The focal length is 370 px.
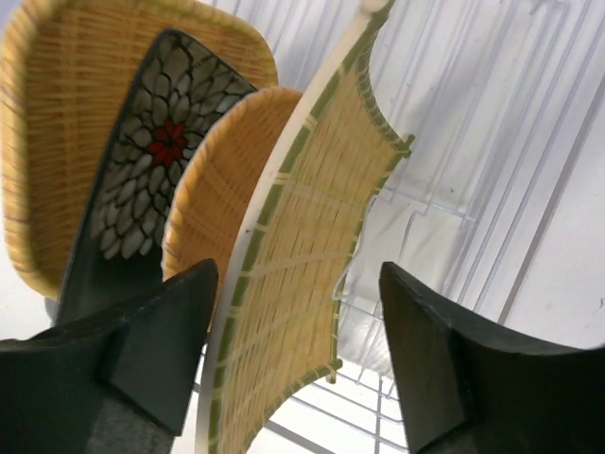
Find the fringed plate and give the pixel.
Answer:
(302, 236)

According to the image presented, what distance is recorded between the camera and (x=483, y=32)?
326mm

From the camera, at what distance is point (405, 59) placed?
33.8 cm

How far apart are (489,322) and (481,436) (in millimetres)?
27

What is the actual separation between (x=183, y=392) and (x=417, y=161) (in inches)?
11.11

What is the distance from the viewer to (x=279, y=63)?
1.179 feet

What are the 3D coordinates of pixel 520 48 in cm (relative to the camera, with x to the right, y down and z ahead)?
(18.3, -15.4, 32.1)

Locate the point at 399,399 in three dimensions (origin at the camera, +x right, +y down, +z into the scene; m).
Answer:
(0.029, 0.057, 0.121)

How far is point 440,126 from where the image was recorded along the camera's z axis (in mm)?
333

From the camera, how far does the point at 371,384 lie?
346 millimetres

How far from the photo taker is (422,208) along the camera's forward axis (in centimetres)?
33.7

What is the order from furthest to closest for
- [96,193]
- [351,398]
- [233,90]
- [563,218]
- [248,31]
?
[351,398] → [563,218] → [248,31] → [233,90] → [96,193]

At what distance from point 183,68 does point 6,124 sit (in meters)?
0.086

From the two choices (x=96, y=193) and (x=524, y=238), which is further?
(x=524, y=238)

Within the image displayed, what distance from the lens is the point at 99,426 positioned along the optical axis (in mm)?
73

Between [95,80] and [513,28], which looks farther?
[513,28]

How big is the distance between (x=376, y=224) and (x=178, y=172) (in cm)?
18.6

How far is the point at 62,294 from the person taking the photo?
16.6 cm

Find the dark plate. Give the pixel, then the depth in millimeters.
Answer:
[142,189], 209 millimeters
